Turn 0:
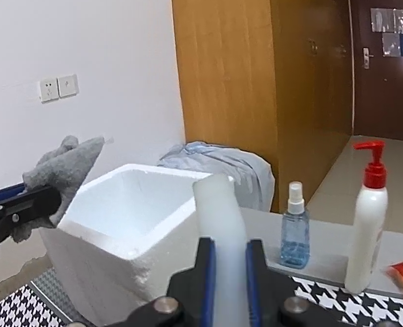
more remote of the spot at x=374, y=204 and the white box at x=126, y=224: white box at x=126, y=224
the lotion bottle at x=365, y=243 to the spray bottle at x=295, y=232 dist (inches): 4.3
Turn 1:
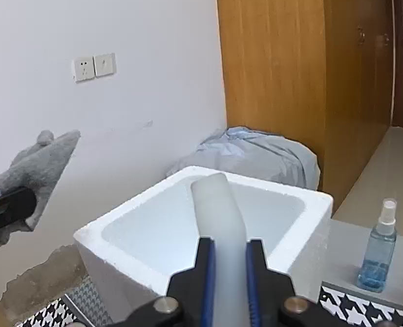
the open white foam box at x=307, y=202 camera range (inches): 10.1
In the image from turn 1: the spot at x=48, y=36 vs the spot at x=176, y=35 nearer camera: spot at x=48, y=36
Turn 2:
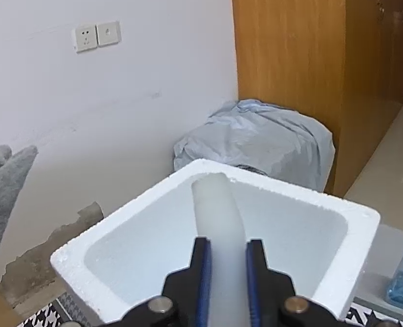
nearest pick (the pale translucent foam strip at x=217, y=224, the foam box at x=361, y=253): pale translucent foam strip
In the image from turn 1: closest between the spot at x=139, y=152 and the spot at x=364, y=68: spot at x=139, y=152
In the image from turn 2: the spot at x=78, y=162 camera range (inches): 41.1
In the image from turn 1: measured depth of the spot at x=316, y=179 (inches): 53.4
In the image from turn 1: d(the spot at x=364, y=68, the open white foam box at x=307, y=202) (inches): 75.8
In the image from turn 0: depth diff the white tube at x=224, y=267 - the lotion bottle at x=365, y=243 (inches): -7.3
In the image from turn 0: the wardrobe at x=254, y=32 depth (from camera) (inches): 52.1
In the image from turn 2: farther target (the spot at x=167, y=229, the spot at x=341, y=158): spot at x=341, y=158
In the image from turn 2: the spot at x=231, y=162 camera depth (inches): 44.5
